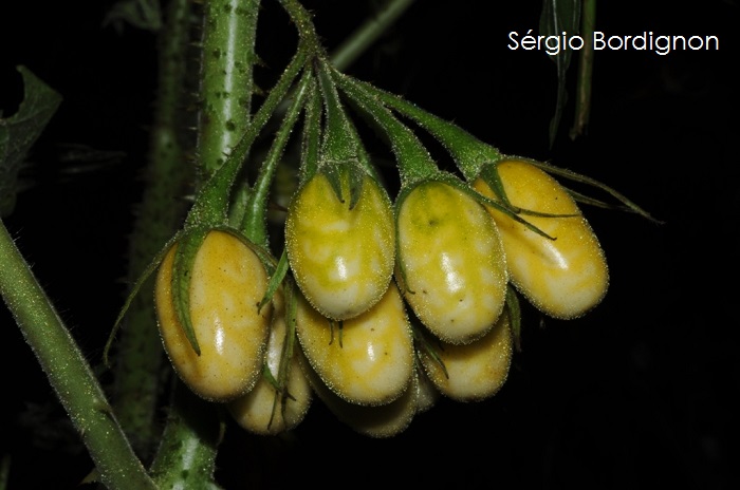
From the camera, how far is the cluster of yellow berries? approx. 7 in
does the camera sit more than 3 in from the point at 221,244 yes
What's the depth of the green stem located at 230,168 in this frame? approx. 8 in
